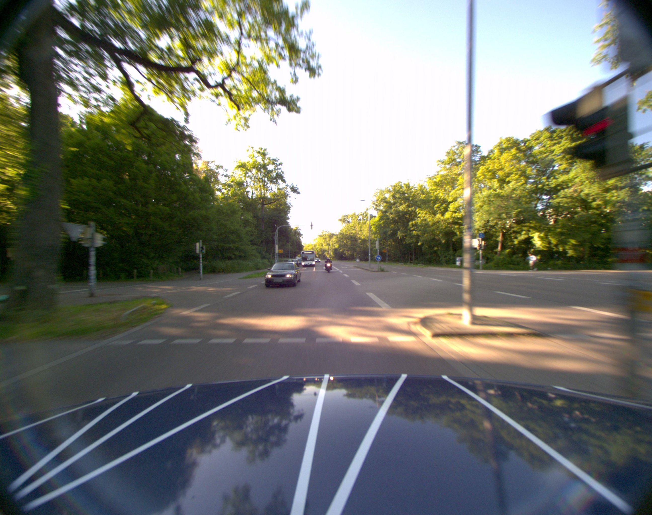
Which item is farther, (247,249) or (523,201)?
(247,249)

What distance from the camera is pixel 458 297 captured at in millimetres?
9124

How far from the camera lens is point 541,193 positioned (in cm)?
2501

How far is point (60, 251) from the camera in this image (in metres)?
6.07

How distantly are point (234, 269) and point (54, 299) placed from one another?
20.5m

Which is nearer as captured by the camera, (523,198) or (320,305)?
(320,305)

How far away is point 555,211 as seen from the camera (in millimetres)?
23989

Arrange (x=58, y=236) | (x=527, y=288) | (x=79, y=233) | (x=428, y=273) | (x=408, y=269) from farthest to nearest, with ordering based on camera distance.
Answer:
(x=408, y=269), (x=428, y=273), (x=527, y=288), (x=79, y=233), (x=58, y=236)

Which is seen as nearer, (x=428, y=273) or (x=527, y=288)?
(x=527, y=288)

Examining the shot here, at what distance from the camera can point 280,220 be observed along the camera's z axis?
145ft

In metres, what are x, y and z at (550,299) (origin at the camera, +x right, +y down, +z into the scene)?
(8.19, 1.43, 8.40)

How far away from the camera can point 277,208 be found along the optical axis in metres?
51.6

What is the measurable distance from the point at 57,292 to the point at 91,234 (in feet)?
19.2

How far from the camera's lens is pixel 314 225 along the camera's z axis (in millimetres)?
25206

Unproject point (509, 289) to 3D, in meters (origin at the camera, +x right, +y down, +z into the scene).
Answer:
(8.57, 1.40, 10.78)

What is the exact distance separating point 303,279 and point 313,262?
23.8 m

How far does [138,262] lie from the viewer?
1901cm

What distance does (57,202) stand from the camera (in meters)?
5.87

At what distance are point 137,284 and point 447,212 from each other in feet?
115

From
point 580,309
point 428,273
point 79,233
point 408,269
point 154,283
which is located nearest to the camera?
point 580,309

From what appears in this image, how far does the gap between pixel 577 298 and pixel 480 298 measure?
3.13m

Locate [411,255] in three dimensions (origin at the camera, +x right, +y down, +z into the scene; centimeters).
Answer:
(1779, -100, 4846)

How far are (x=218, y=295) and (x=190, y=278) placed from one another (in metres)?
12.1
